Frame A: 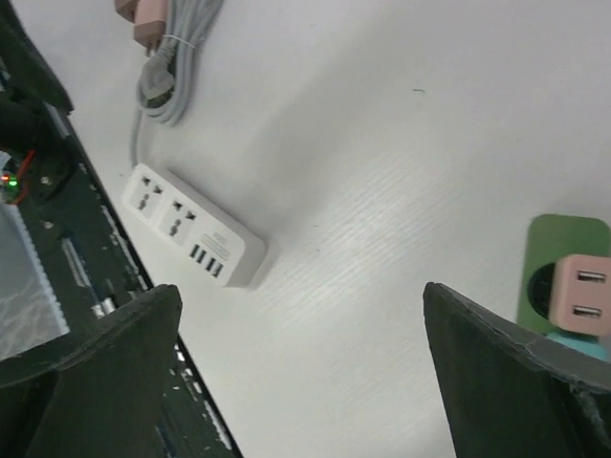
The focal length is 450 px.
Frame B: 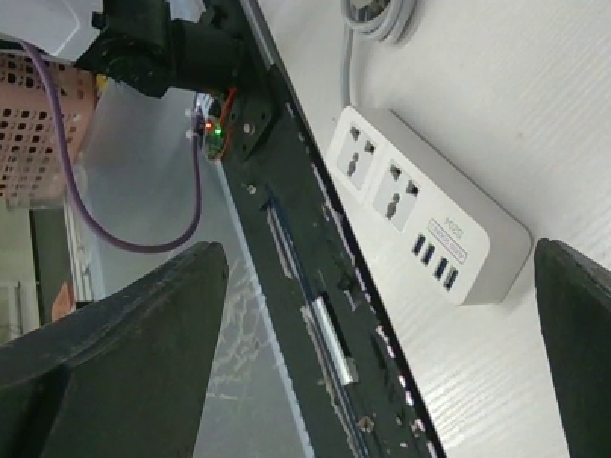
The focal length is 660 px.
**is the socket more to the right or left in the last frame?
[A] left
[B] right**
B

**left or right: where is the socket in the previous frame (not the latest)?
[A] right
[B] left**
B

